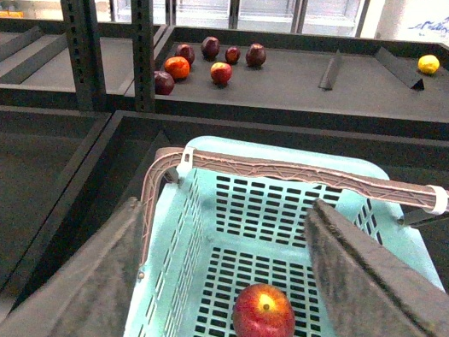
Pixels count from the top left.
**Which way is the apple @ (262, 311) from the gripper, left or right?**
right

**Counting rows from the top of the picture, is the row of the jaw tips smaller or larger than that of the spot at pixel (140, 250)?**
smaller

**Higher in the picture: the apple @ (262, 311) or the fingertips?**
the fingertips

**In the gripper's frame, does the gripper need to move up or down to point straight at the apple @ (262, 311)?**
down

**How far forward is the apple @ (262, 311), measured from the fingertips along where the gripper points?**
around 17.7 centimeters

